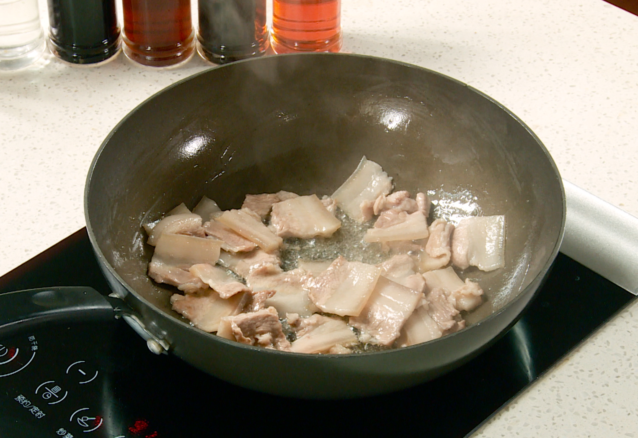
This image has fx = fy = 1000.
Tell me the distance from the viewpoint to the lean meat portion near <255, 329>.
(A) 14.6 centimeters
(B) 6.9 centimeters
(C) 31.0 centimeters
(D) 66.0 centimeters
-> (D)
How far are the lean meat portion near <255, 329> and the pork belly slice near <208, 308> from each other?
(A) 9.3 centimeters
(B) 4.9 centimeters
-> (B)
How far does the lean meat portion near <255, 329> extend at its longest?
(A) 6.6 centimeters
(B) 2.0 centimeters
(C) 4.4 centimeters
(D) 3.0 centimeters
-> (C)
